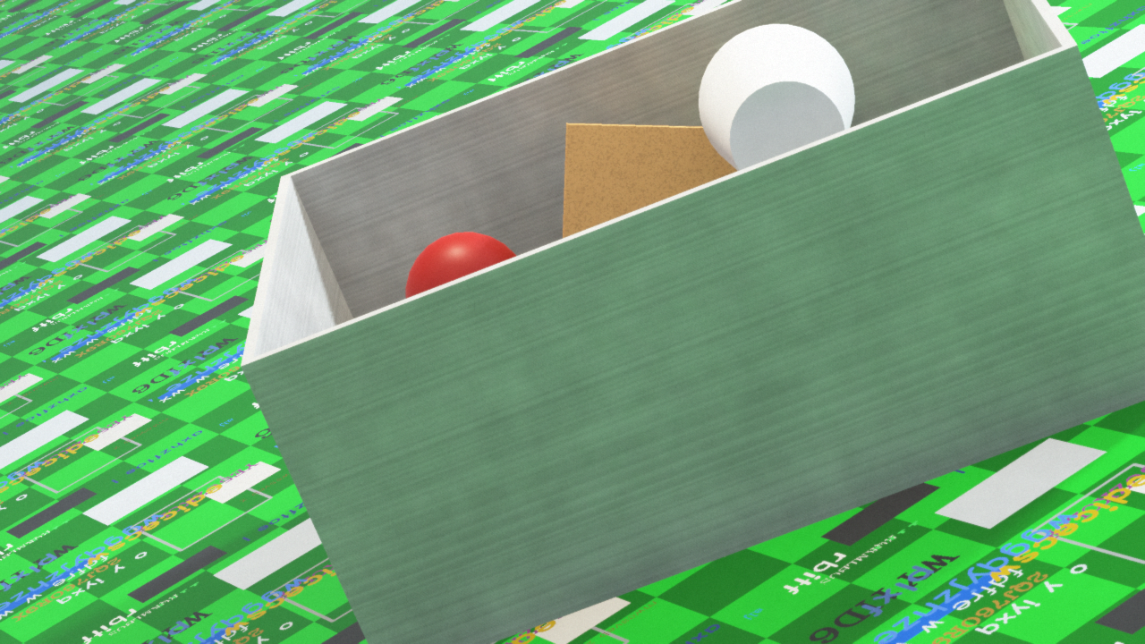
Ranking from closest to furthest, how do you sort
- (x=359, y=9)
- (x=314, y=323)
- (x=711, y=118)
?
(x=711, y=118) < (x=314, y=323) < (x=359, y=9)

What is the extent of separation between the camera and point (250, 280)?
2.226 meters

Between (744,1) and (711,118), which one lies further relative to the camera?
(744,1)

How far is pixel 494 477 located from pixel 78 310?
35.53 inches

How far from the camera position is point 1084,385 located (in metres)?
1.477

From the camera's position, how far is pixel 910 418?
58.26 inches

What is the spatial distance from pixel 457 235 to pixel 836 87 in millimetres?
209

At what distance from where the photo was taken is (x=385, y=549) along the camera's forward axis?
1.495 m

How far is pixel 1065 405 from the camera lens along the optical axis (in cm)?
148.0

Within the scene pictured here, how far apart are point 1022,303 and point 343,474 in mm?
318

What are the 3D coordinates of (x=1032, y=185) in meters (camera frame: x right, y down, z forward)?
(0.205, -0.061, 1.445)

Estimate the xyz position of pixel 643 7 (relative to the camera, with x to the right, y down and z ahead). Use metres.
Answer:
(0.055, -0.243, 2.501)

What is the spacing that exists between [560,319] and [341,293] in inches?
12.71

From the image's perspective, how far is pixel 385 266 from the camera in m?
1.759

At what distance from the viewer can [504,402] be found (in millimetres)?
1473

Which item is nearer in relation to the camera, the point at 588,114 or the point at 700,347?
the point at 700,347

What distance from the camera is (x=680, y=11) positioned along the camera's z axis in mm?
2447
